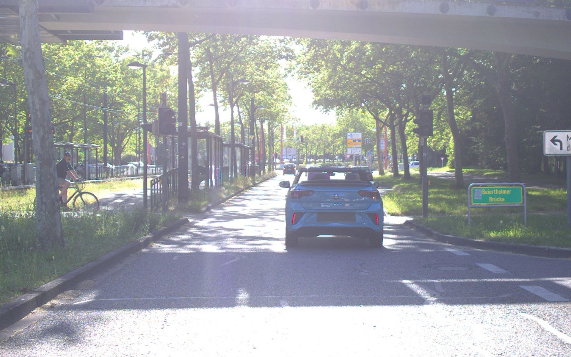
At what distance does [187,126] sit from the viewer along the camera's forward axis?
3371 centimetres

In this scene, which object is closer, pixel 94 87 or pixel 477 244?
pixel 477 244

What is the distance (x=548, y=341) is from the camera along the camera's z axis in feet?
28.1

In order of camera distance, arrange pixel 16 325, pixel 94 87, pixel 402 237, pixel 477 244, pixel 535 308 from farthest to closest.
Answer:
pixel 94 87
pixel 402 237
pixel 477 244
pixel 535 308
pixel 16 325

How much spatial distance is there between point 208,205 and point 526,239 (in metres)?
14.9

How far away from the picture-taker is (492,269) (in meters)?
14.5

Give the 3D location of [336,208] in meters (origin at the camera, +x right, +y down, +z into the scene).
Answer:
(0.90, 0.57, 17.38)

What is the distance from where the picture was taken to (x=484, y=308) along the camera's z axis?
1043cm

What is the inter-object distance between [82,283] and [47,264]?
136cm

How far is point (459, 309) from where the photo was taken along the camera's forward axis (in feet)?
34.1

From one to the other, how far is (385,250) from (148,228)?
4908mm

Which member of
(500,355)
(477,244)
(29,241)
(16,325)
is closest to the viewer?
(500,355)

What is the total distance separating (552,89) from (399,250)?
4742 centimetres

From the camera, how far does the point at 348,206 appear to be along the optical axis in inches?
684

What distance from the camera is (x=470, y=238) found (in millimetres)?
18911

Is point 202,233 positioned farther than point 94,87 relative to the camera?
No

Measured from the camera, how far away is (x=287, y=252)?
56.9ft

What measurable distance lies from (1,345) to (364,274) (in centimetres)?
636

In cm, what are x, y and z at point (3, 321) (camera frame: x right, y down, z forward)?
(-248, 129, 900)

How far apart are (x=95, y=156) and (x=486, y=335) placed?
211 feet

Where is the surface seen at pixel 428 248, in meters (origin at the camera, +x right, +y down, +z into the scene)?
(2.63, 1.32, 18.45)

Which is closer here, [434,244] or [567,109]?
[434,244]

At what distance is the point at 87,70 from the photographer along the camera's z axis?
6438 cm
